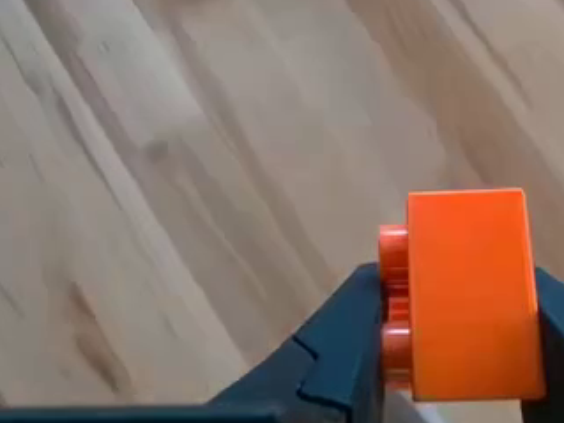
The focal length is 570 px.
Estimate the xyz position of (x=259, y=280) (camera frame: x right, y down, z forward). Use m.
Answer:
(-0.009, 0.031, 0.265)

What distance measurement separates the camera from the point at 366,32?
11.13 inches

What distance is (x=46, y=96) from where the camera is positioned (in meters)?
0.296

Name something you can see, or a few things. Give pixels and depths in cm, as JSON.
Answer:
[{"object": "orange block", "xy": [472, 278], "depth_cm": 8.5}]

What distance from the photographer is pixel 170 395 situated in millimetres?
261

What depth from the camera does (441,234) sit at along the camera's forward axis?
0.290ft

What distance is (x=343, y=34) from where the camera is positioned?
0.932ft

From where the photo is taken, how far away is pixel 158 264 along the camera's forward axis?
27.3 centimetres

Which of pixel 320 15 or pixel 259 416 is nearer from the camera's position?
pixel 259 416

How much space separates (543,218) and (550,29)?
99 mm

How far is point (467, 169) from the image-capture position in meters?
0.262

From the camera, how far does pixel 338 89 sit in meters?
0.279

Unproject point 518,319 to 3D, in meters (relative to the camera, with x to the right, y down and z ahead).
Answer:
(0.035, 0.016, 0.081)

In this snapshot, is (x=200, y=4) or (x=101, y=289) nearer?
(x=101, y=289)

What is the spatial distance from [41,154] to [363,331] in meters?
0.249

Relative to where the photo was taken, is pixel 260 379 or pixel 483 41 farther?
pixel 483 41

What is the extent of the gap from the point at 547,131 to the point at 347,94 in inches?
3.91
